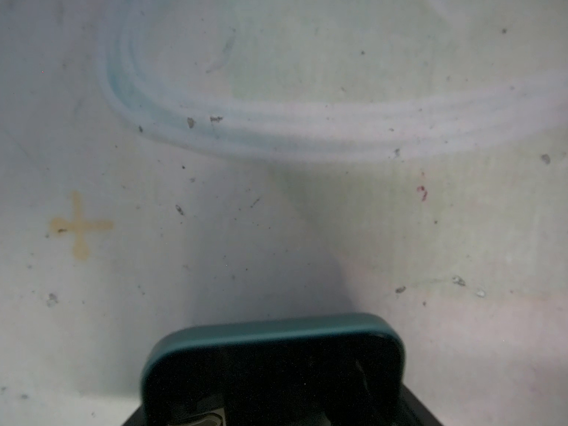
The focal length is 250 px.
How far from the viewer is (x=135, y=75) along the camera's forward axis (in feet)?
0.300

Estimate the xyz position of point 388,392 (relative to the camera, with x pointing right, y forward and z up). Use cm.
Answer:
(3.3, 7.6, -5.4)

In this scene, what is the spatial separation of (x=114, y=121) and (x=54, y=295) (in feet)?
0.223

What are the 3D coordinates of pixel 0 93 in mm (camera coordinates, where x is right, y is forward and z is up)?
(-103, 92, 41)

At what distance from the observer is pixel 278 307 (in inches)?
3.67

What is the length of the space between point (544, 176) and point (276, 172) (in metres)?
0.094

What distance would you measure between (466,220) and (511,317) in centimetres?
3.9

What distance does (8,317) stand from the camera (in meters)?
0.095

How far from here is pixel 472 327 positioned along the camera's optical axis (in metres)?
0.093

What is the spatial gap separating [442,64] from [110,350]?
0.158m

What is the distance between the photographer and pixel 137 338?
94 millimetres

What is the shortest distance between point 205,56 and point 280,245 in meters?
0.068

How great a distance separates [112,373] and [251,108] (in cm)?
11.1

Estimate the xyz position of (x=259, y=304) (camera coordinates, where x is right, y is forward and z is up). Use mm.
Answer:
(-10, 93, -33)

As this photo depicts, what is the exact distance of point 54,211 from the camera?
93 mm

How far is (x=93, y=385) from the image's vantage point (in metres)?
0.095

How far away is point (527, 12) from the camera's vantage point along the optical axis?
0.294 feet

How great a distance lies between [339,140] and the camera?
0.091 m
